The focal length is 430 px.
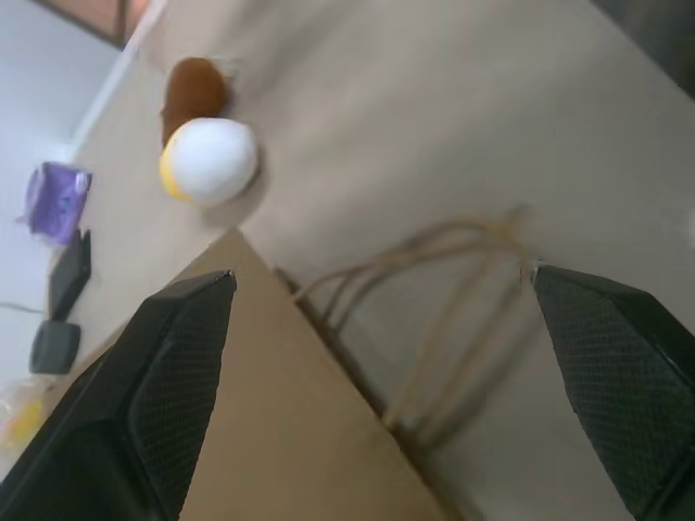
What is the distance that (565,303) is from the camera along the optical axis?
0.291 feet

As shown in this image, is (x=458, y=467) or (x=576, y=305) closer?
(x=576, y=305)

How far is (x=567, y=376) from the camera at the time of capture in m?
0.089

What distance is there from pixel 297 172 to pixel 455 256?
14.1 cm

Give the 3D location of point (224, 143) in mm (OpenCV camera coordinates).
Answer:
(-84, -77, 287)

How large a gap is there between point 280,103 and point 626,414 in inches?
11.92

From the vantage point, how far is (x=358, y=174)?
0.787ft

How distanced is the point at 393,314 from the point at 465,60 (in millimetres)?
128

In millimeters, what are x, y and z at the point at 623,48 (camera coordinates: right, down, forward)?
(103, -79, 159)

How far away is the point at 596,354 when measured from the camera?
0.078 meters

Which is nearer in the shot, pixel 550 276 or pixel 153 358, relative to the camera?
pixel 153 358

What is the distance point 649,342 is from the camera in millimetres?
65

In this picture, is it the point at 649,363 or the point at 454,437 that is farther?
the point at 454,437

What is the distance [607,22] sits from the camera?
0.546ft

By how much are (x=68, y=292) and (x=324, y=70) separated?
1.470 feet

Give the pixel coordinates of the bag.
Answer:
[273, 433]

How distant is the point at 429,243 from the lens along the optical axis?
19.4cm

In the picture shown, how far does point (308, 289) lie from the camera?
241 millimetres
